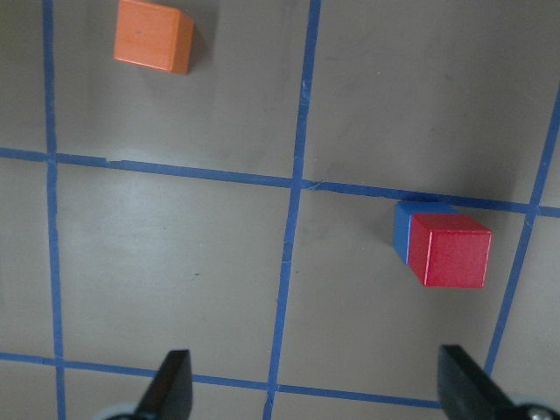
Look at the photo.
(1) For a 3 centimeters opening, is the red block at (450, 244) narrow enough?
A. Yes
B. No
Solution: B.
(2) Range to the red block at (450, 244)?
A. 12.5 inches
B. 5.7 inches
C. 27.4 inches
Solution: A.
